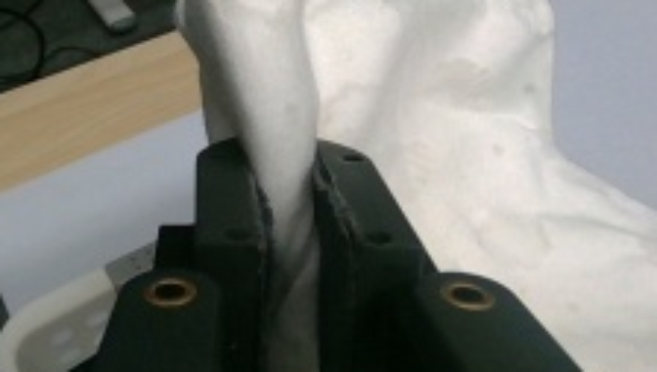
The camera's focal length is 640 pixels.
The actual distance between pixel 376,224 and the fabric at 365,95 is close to 1.9 inches.
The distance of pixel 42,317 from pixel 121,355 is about 7.0 inches.
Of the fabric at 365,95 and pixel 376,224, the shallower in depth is pixel 376,224.
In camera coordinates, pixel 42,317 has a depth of 8.5 inches.
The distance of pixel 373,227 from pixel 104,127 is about 13.8 inches.
